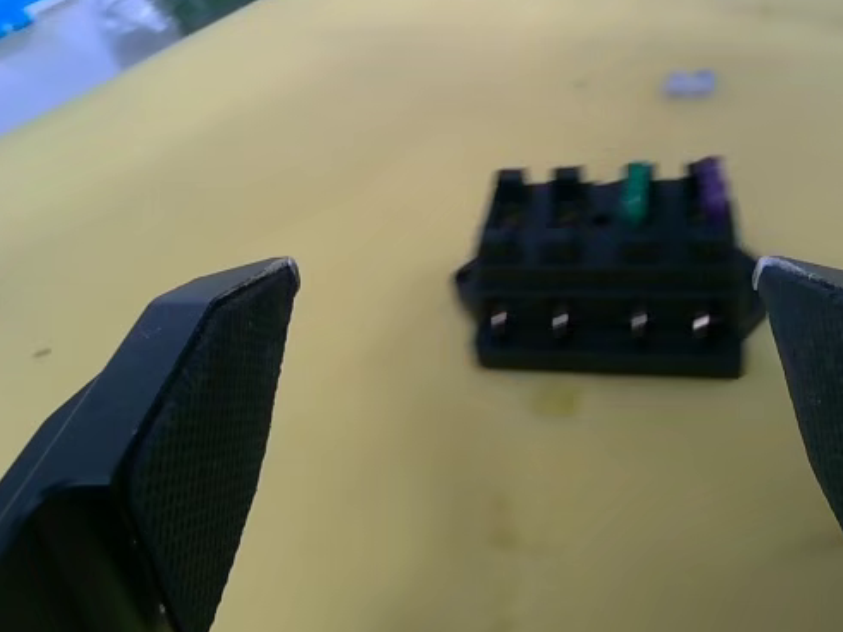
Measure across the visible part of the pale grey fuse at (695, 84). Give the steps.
True size ≈ 1.9 cm
Edge pixels: (663, 84), (715, 84)
Apparent size = 715 − 663 = 52 px
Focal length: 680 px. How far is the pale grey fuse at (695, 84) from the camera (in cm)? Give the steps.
Depth = focal length × true size / apparent size = 680 × 1.9 / 52 = 24.8 cm
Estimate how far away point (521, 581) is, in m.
0.126
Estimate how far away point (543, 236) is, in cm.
16.7
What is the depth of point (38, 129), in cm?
37.4
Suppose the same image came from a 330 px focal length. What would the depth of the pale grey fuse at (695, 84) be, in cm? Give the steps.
Depth = focal length × true size / apparent size = 330 × 1.9 / 52 = 12.1 cm
